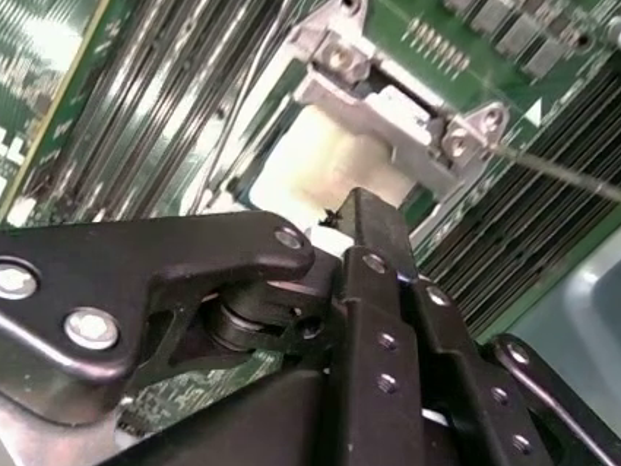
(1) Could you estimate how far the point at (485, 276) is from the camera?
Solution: around 207 millimeters
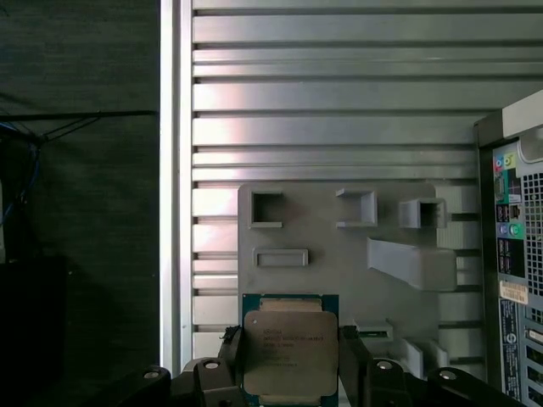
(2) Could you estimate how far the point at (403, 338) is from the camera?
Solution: around 360 millimeters
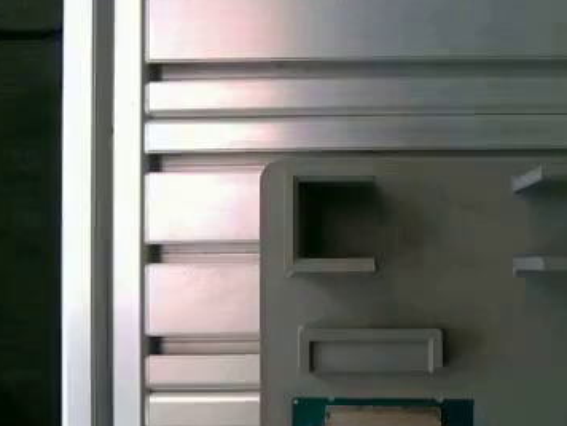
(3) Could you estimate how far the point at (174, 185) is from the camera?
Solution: around 281 millimeters
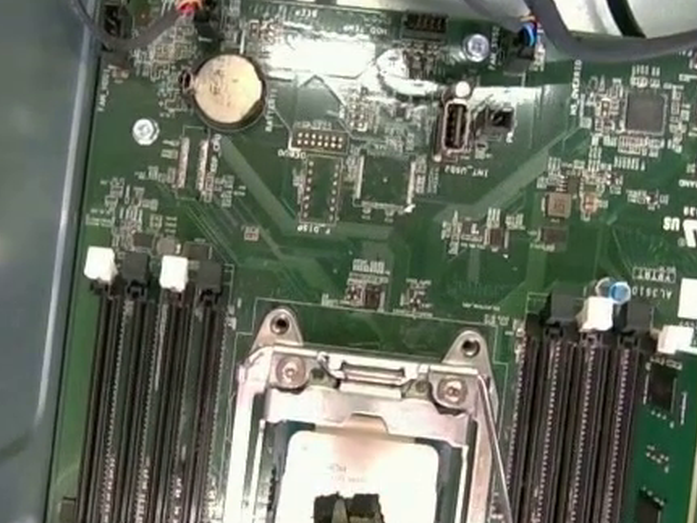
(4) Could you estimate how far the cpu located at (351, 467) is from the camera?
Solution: around 180 millimeters
